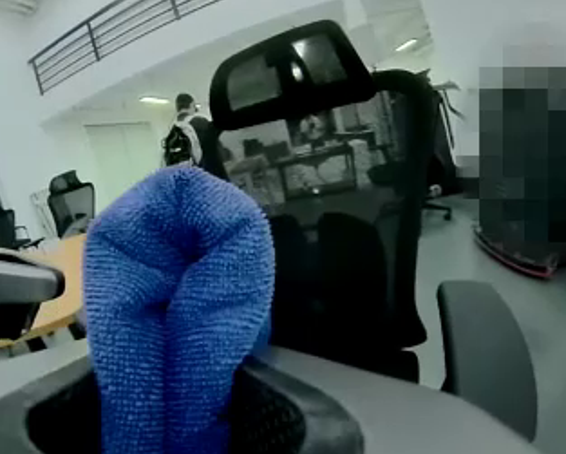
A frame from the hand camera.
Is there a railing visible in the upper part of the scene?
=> Yes, a dark railing is visible at the upper left.
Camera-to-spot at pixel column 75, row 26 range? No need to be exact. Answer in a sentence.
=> The estimated depth of the spot at pixel column 75, row 26 from the camera is 110 in.
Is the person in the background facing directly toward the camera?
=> No, the person is facing away from the camera.
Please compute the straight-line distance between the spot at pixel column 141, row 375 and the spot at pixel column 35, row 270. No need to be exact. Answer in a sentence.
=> The vector from the spot at pixel column 141, row 375 to the spot at pixel column 35, row 270 has a length of 7 in.
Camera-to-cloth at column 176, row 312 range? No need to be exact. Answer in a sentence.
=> Measured from the camera, the cloth at column 176, row 312 is 3 in away.
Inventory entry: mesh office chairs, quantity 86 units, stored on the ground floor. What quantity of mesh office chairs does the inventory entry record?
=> 86 units
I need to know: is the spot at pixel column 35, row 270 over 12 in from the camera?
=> no
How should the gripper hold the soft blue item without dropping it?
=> Pinch a thick fold firmly.
